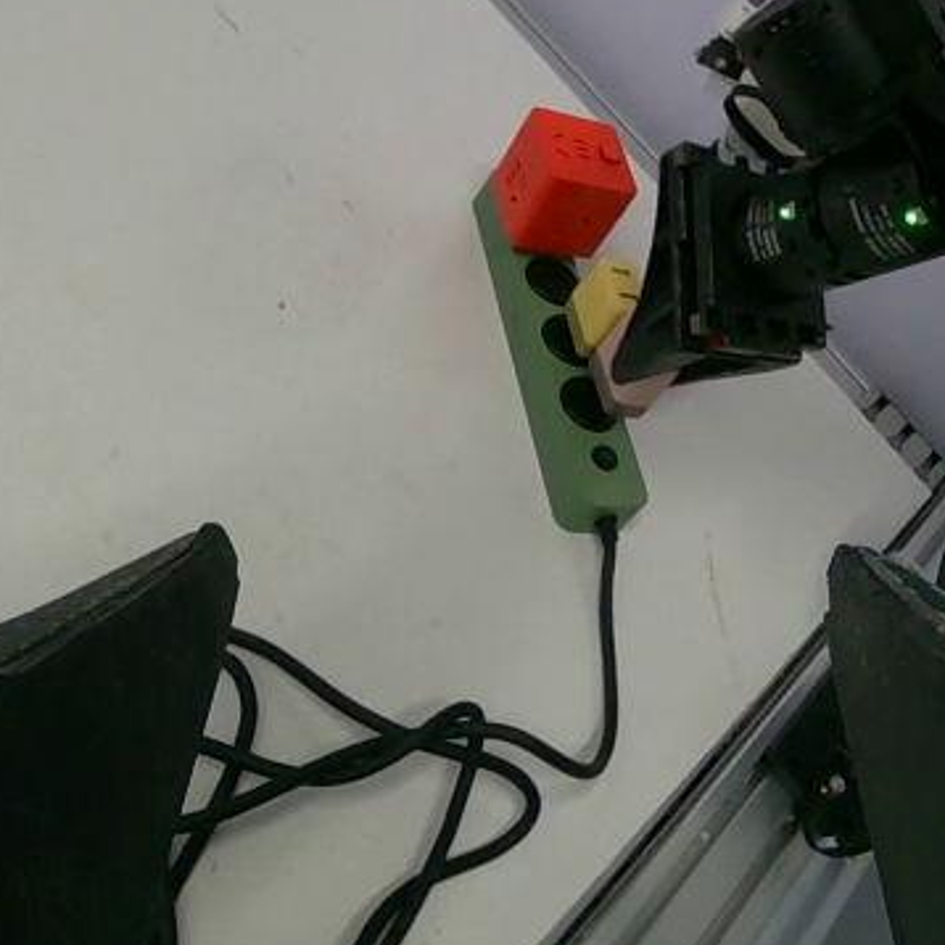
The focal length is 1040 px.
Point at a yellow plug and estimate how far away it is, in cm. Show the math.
Position in the image: (605, 299)
Edge pixels: (572, 331), (631, 267)
Size in the image = √((631 − 572)² + (331 − 267)²) = 87 px
Real size ≈ 4.8 cm
Distance = focal length × real size / size in the image = 1040 × 4.8 / 87 = 57.4 cm
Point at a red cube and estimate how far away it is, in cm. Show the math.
Position in the image: (563, 175)
Edge pixels: (550, 251), (581, 117)
Size in the image = √((581 − 550)² + (251 − 117)²) = 138 px
Real size ≈ 8.0 cm
Distance = focal length × real size / size in the image = 1040 × 8.0 / 138 = 60.3 cm
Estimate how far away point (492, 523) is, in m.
0.541
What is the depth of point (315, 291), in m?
0.568
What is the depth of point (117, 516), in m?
0.444
